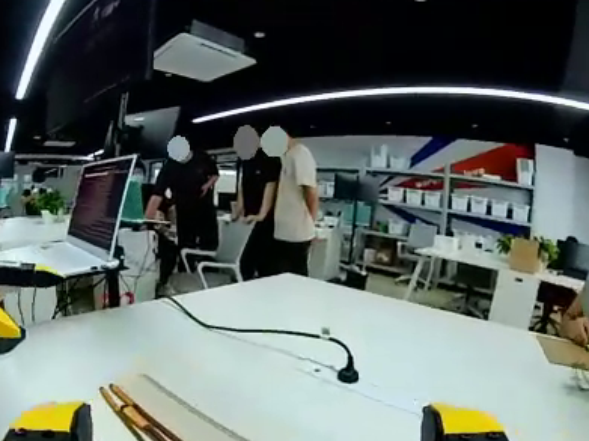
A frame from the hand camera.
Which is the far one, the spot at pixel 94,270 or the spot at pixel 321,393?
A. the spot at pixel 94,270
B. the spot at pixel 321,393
A
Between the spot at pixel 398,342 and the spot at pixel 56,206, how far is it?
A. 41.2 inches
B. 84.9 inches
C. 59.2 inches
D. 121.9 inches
D
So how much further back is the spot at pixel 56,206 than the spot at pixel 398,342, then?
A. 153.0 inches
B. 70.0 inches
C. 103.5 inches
B
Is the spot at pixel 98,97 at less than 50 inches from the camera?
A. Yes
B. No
A
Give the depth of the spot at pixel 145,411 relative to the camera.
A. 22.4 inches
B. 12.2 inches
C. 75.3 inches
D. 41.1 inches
B
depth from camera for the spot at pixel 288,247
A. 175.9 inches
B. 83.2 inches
B
